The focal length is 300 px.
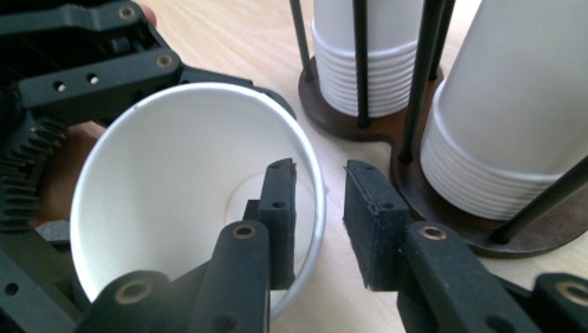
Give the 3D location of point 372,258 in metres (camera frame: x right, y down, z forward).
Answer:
(0.021, 0.024, 0.078)

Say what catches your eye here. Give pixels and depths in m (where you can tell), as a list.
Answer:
- white paper cup (172,181): 0.107 m
- black wire holder (361,128)

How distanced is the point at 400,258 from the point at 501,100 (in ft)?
0.247

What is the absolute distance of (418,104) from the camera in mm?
145

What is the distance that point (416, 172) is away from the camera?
0.181 meters

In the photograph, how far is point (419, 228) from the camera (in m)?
0.072

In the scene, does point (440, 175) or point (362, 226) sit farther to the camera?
point (440, 175)

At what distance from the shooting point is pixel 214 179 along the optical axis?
0.464ft

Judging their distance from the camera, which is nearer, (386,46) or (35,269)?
(35,269)

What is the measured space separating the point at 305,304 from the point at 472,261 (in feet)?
0.401

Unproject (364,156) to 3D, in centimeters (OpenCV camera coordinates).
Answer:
(4.9, -0.7, 20.8)

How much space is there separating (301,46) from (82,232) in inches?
7.17

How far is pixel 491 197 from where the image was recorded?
0.467 feet

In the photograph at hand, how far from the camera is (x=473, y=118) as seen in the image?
0.404ft

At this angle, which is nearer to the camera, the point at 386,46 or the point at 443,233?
the point at 443,233

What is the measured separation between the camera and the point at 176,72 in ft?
0.338

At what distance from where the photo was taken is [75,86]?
9.4 centimetres

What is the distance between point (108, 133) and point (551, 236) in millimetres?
200
